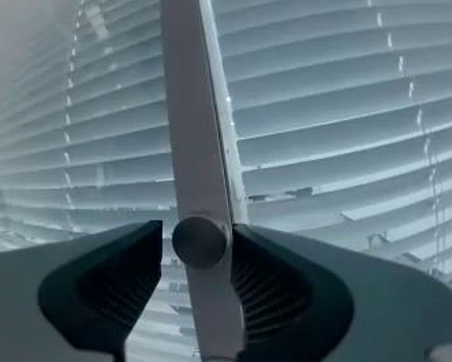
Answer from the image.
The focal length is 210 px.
distance from point 353,191 to the grey wand located at 191,108? Report lengths in inches. Roughly is fine. Spell it out.
Five inches
What distance is point 232,23 from the camera at? Report lengths in inches. Roughly is fine. Spell it out.
Five inches
I need to know which of point 353,191 and the grey wand located at 191,108 is farther from the camera.
Point 353,191
